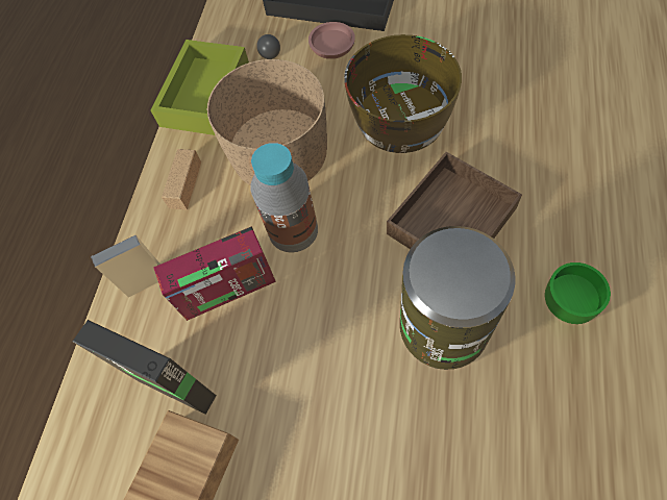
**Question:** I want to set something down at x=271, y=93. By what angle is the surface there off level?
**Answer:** 86 deg

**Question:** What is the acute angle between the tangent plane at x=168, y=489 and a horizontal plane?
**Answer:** 0 deg

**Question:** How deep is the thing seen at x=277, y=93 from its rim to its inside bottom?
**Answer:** 6.3 cm

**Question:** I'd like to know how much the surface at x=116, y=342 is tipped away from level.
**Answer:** 0 deg

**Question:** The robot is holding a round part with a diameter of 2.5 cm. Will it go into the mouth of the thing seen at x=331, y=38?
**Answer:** yep

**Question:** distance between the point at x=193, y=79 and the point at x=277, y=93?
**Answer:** 11.1 cm

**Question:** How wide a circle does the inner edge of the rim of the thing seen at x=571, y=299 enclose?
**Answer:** 4.3 cm

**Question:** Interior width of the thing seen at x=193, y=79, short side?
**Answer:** 5.4 cm

